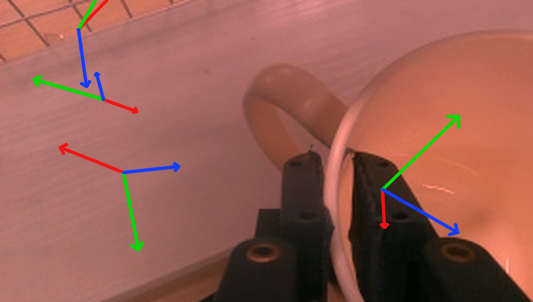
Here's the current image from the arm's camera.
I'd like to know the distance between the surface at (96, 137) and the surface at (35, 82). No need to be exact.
~6 cm
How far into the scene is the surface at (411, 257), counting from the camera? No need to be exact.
~8 cm
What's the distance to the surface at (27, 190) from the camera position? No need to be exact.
~21 cm
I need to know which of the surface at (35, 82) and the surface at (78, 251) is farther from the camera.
the surface at (35, 82)
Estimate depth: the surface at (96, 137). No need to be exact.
~22 cm
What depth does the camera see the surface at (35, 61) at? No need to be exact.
~25 cm
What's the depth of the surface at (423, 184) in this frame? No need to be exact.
~17 cm
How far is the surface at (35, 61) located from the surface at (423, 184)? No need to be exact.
~22 cm
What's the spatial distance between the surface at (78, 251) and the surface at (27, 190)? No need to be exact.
~5 cm
